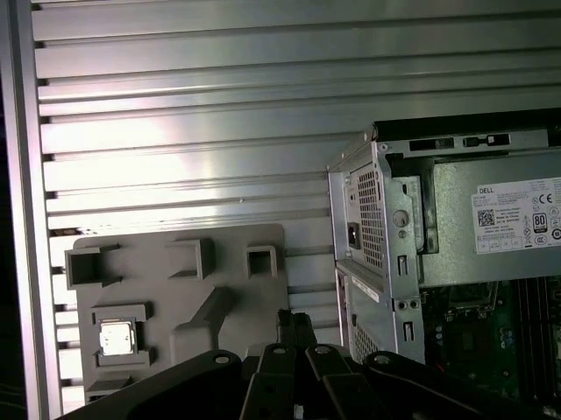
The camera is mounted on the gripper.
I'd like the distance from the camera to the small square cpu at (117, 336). I'd estimate 34.5 centimetres.
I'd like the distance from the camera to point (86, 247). I'd estimate 32.9 centimetres.
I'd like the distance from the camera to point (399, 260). I'd estimate 19.7 centimetres.
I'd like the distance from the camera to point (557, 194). I'd estimate 21.4 centimetres.
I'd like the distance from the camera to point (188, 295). I'd estimate 36.0 centimetres.
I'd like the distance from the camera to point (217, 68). I'd estimate 36.5 centimetres.
